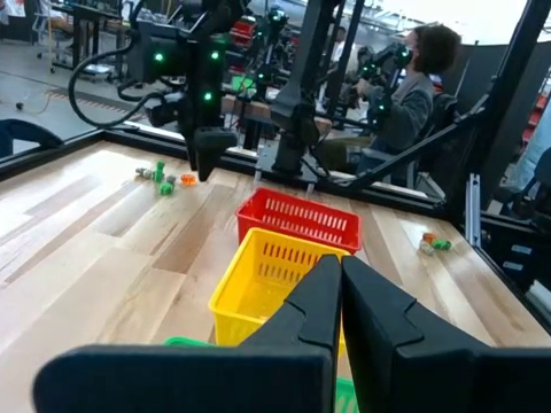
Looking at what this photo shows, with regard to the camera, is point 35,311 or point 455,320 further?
point 455,320

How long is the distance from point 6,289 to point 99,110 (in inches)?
171.87

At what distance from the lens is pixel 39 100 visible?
4.068m

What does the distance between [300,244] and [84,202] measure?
30.1cm

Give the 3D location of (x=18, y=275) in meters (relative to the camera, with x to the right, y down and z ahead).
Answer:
(-0.233, 0.064, 0.359)

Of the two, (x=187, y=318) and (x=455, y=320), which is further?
(x=455, y=320)

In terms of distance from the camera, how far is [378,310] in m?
0.070

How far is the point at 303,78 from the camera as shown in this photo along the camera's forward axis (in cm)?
69.0

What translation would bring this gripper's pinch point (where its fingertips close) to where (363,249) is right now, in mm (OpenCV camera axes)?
(116, 46, 454)

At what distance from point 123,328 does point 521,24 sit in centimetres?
76.9

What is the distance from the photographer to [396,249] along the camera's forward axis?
1.925 feet

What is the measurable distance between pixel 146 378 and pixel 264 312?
360 mm

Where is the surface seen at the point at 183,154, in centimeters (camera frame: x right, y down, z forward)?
(-18.2, -10.4, 76.5)

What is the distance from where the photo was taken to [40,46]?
18.729ft

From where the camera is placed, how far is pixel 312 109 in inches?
28.13

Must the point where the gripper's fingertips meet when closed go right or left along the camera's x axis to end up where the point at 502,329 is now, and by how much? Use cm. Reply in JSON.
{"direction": "right", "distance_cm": 26.3}

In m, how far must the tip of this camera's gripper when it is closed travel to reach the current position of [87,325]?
0.285

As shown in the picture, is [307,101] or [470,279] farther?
[307,101]

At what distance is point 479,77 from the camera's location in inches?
140.96

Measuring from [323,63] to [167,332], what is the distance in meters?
0.595

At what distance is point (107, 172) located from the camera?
2.032 feet

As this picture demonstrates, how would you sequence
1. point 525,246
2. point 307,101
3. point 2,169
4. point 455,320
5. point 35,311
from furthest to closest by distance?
1. point 525,246
2. point 307,101
3. point 2,169
4. point 455,320
5. point 35,311

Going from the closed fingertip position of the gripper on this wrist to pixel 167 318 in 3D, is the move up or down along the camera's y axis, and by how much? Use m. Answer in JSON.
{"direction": "down", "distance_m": 0.082}

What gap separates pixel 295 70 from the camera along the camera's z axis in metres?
0.695

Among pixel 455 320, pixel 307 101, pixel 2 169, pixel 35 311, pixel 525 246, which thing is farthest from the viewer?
pixel 525 246

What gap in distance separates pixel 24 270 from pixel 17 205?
0.140 metres

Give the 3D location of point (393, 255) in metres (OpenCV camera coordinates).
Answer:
(0.183, 0.076, 0.563)
